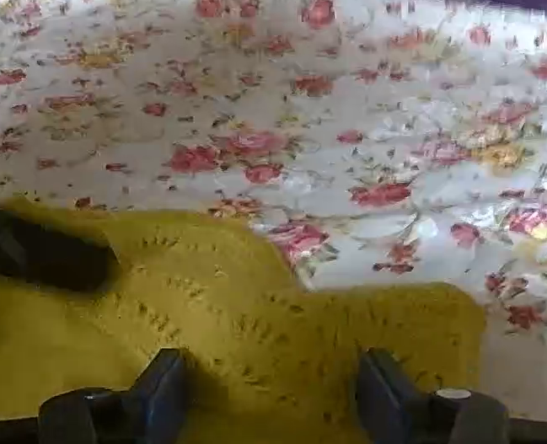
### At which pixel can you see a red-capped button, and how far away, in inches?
No red-capped button in view, so I can't say.

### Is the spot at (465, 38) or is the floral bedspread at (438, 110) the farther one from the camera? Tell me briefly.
The spot at (465, 38), I'd say.

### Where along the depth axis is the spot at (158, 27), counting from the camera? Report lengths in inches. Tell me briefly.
Looks like 17.3 in.

